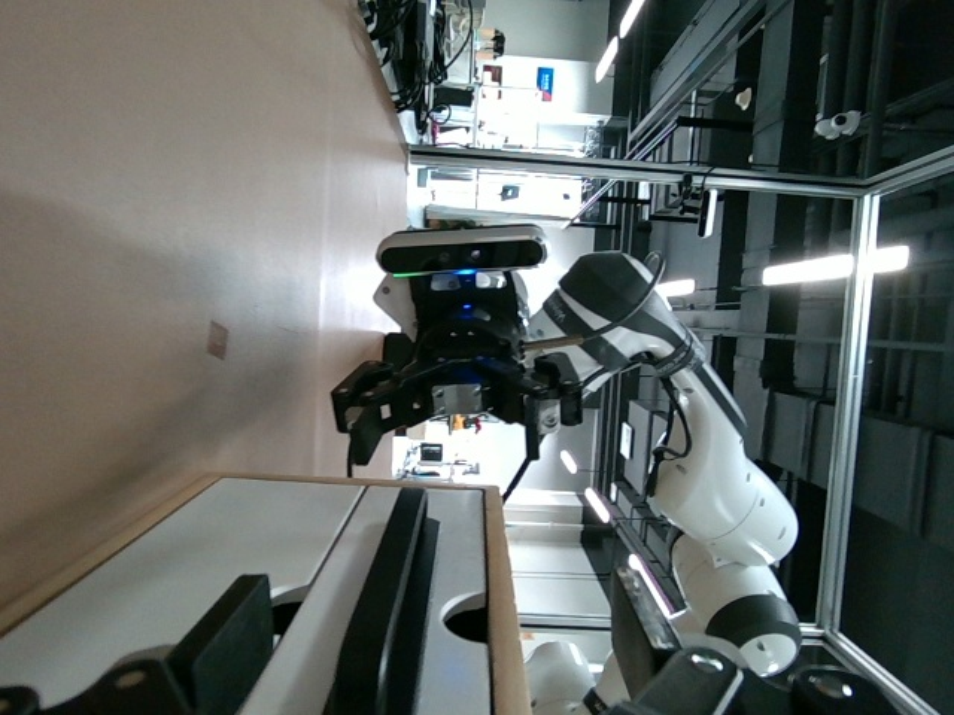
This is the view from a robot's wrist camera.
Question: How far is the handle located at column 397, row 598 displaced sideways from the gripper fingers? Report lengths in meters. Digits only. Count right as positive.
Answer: -0.020

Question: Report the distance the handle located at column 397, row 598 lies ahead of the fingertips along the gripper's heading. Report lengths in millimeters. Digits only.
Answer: 39

